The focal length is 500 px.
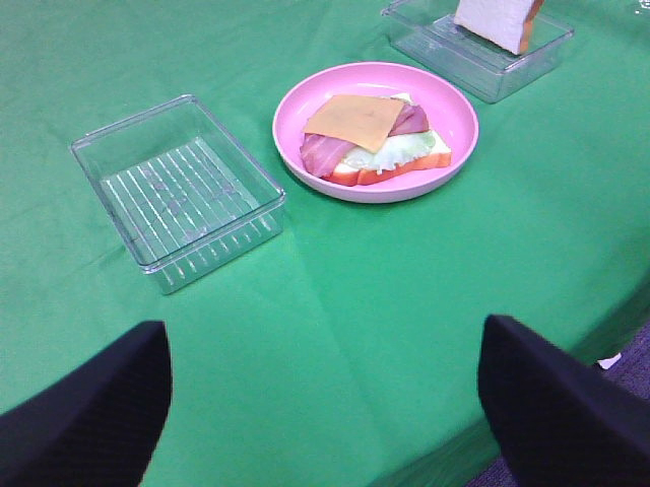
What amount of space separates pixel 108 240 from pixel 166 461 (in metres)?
0.212

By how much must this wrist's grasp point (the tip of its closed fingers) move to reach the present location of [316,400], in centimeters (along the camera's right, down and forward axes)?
(-0.5, 9.7, 24.0)

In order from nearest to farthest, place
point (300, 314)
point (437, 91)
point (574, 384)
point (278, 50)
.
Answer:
point (574, 384), point (300, 314), point (437, 91), point (278, 50)

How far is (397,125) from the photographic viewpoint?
20.02 inches

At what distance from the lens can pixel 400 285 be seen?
421mm

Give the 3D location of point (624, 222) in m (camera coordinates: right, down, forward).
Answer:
(0.272, 0.001, 0.457)

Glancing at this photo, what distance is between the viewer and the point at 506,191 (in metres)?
0.488

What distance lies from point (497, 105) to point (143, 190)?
398mm

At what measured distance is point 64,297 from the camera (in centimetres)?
42.5

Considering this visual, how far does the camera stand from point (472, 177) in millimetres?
501

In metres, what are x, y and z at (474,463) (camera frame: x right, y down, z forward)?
(0.123, 0.196, 0.410)

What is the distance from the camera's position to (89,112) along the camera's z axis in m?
0.595

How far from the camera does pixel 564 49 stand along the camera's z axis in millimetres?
644

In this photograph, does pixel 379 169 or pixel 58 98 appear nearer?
pixel 379 169

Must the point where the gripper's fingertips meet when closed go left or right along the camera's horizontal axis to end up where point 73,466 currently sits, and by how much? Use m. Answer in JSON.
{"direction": "left", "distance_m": 0.038}

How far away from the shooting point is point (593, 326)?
400 mm

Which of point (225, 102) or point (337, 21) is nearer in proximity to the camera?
point (225, 102)

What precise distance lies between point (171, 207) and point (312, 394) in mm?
233

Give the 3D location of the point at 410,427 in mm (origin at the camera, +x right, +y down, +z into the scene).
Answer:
(60, 142, 346)

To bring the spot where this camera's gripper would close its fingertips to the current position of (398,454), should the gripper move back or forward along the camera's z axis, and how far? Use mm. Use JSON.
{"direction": "forward", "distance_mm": 216}

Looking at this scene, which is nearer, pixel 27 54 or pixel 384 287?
pixel 384 287

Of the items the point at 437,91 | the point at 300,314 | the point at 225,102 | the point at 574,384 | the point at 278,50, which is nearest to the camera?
the point at 574,384

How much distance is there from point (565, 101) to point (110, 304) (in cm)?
51.9

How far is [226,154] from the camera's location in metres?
0.513

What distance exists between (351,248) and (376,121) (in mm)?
143

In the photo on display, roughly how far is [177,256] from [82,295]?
0.101 m

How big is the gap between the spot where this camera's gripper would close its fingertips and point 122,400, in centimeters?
4.6
